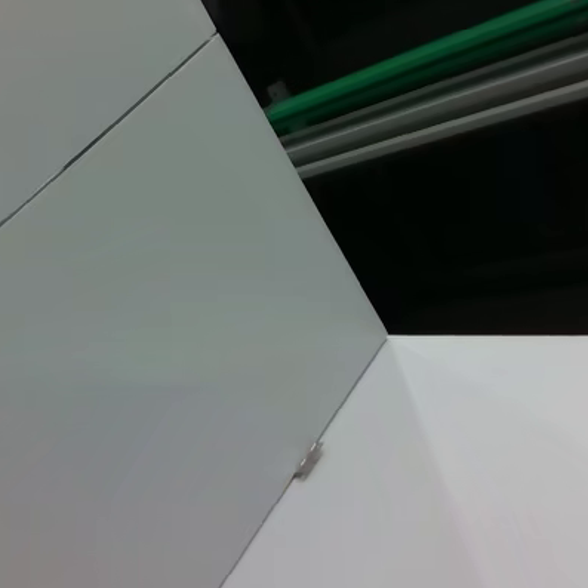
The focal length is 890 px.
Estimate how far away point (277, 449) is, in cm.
89.3
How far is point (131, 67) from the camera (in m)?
0.805
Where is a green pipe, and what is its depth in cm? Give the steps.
Pixel: (437, 59)
Opposite edges: (453, 34), (466, 69)
Apparent span = √((466 - 453)² + (69 - 34)²) = 37 px
True span ≈ 9.1 cm
Depth = focal length × true span / apparent span = 890 × 9.1 / 37 = 218.9 cm
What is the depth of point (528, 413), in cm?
82.0
